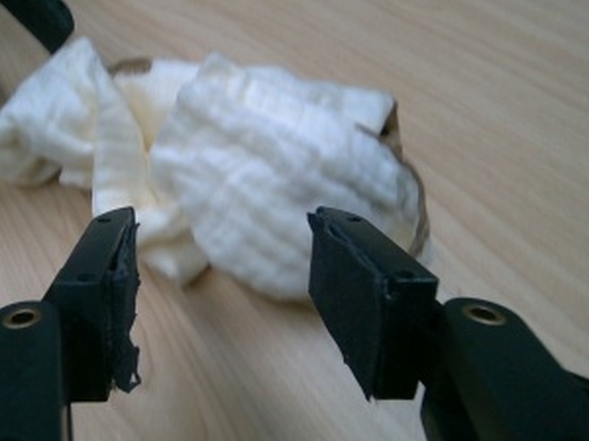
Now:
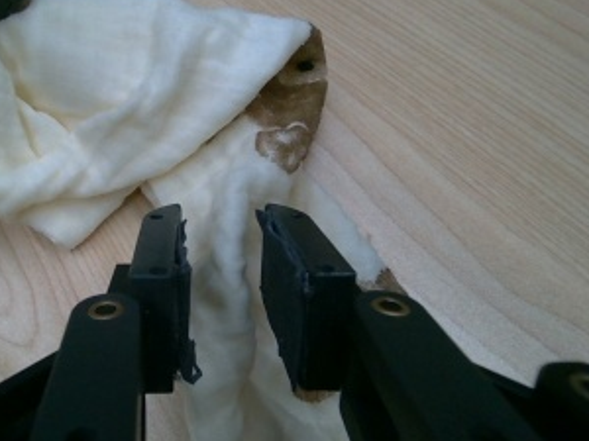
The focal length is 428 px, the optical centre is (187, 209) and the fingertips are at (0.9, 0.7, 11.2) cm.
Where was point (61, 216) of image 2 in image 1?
[179, 254]
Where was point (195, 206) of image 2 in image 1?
[293, 251]
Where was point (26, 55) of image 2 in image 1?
[151, 114]
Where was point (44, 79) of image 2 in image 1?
[168, 134]
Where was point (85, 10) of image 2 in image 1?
[205, 77]
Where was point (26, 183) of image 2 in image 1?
[152, 225]
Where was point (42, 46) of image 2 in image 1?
[167, 106]
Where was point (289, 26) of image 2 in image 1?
[379, 97]
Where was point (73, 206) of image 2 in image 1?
[191, 246]
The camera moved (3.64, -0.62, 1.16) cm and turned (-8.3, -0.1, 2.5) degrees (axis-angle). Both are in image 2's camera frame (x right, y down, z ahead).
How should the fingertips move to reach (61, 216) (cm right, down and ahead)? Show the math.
Same point in image 1: (179, 254)
Lens distortion: small
With the camera's turn undone = (179, 254) rotated by (8.3, 0.1, -2.5) degrees = (180, 192)
Parallax in x = 180 - 61 = 119 px
Pixels from centre = 180 - 187 = -7 px
Depth = (focal length · move right - pixels from centre · move ahead) / parallax = (428 · 3.64 - (-7) · 1.16) / 119 = (1557.92 - (-8.12)) / 119 = 1566.04 / 119 = 13.2 cm
Right of the camera = (x - centre x) · depth / focal length = (61 - 187) · 13.2 / 428 = -3.9 cm
Down from the camera = (y - centre y) · depth / focal length = (216 - 209) · 13.2 / 428 = 0.2 cm
From the fingertips = (right, down, depth) - fingertips = (-3.9, 0.2, 13.2) - (0.9, 0.7, 11.2) = (-4.8, -0.5, 2.0) cm
Between the fingers? no
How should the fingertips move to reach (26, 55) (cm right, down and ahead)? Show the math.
Same point in image 1: (151, 114)
Lens distortion: small
With the camera's turn undone = (151, 114) rotated by (8.3, 0.1, -2.5) degrees = (144, 48)
Parallax in x = 144 - 26 = 118 px
Pixels from centre = 144 - 187 = -43 px
Depth = (focal length · move right - pixels from centre · move ahead) / parallax = (428 · 3.64 - (-43) · 1.16) / 118 = (1557.92 - (-49.88)) / 118 = 1607.8 / 118 = 13.6 cm
Right of the camera = (x - centre x) · depth / focal length = (26 - 187) · 13.6 / 428 = -5.1 cm
Down from the camera = (y - centre y) · depth / focal length = (55 - 209) · 13.6 / 428 = -4.9 cm
From the fingertips = (right, down, depth) - fingertips = (-5.1, -4.9, 13.6) - (0.9, 0.7, 11.2) = (-6.0, -5.6, 2.4) cm
Between the fingers? no
